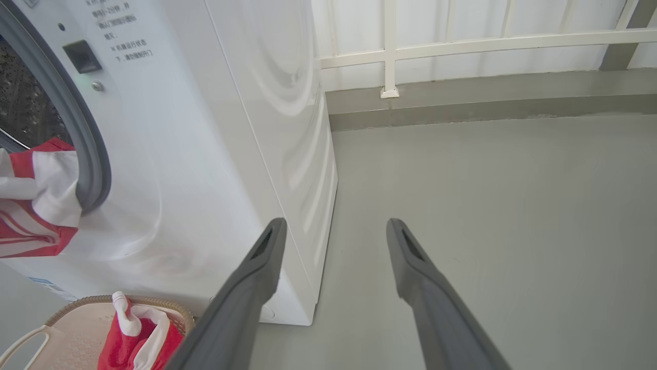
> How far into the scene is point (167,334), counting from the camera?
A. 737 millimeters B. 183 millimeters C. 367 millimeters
C
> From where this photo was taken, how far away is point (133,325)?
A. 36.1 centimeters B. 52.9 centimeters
A
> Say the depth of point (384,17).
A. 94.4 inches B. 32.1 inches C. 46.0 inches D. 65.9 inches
B
